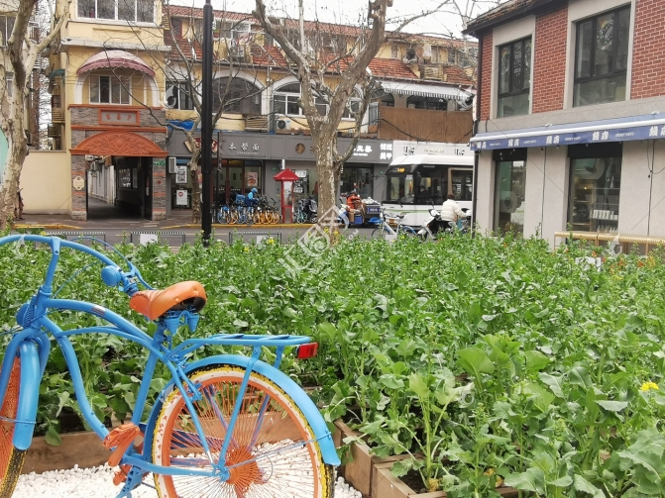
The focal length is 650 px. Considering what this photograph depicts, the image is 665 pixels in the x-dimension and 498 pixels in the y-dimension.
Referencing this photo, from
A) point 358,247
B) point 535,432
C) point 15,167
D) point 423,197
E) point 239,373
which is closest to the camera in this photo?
point 239,373

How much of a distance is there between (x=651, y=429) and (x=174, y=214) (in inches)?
1217

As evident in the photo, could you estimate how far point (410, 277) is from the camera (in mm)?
6298

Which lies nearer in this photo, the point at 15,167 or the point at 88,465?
the point at 88,465

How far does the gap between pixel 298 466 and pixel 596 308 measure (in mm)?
3452

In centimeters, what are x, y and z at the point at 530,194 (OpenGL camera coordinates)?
(504, 139, -1662)

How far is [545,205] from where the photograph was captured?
16131 millimetres

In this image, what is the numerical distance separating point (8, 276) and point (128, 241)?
386 centimetres

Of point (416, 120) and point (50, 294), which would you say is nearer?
point (50, 294)

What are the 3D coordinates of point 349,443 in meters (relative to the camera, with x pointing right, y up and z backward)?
(0.09, -1.01, -3.38)

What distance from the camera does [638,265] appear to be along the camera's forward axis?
7.99 meters

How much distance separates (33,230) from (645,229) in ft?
51.4

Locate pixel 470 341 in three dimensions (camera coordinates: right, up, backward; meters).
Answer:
(0.88, -0.59, -4.18)

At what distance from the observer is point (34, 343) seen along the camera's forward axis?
2.75 meters

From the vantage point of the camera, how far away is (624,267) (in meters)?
7.59

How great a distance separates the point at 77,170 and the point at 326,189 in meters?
18.5

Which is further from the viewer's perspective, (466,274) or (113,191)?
(113,191)

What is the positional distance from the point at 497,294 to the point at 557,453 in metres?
3.04

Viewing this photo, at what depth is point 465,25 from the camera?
18331 mm

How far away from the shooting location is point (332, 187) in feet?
43.7

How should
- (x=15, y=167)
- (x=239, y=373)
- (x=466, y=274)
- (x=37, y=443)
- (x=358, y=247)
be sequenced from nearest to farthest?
(x=239, y=373) → (x=37, y=443) → (x=466, y=274) → (x=358, y=247) → (x=15, y=167)

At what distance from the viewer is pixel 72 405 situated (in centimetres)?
334

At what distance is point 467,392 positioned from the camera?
3.28 m
